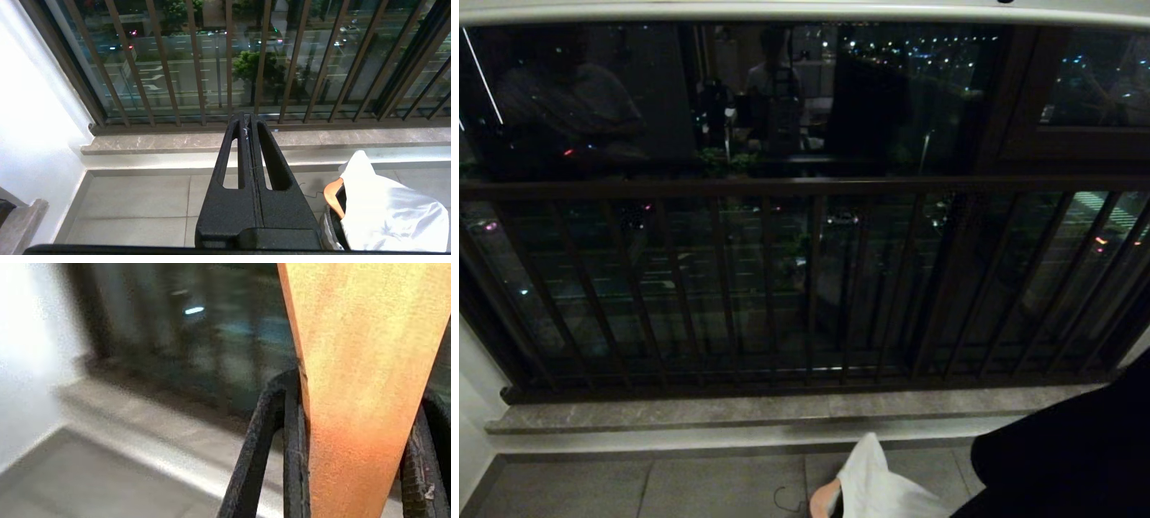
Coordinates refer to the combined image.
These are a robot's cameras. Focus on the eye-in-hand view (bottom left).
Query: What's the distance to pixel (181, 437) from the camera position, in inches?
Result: 57.5 inches
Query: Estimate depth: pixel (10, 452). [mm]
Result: 1742 millimeters
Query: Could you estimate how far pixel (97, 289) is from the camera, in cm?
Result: 153.2 centimeters
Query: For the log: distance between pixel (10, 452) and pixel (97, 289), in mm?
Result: 621 millimeters
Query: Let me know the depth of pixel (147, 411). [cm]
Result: 155.7 centimeters
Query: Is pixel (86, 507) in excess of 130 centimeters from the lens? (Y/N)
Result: Y
